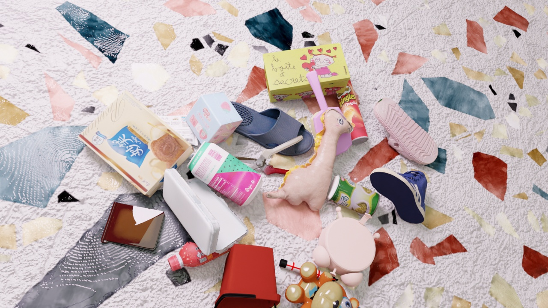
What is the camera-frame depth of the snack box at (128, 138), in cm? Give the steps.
Edges: (107, 106), (177, 167)
True span parallel to the image plane ~ 21.4 cm
Span in the image = sqrt((177 - 107)**2 + (167 - 106)**2) = 93 px
Focal length ~ 390 px
Distance from the camera = focal length * true span / span in the image = 390 * 21.4 / 93 = 89.7 cm
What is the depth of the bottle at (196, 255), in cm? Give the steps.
Edges: (168, 261), (229, 249)
True span parallel to the image plane ~ 13.5 cm
Span in the image = sqrt((229 - 168)**2 + (261 - 249)**2) = 62 px
Distance from the camera = focal length * true span / span in the image = 390 * 13.5 / 62 = 84.9 cm
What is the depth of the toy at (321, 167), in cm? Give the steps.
Edges: (349, 122), (290, 204)
True span parallel to the image plane ~ 25.1 cm
Span in the image = sqrt((349 - 290)**2 + (204 - 122)**2) = 101 px
Distance from the camera = focal length * true span / span in the image = 390 * 25.1 / 101 = 96.9 cm
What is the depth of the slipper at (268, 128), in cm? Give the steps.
Edges: (231, 102), (312, 145)
True span parallel to the image plane ~ 23.6 cm
Span in the image = sqrt((312 - 231)**2 + (145 - 102)**2) = 92 px
Distance from the camera = focal length * true span / span in the image = 390 * 23.6 / 92 = 100.0 cm
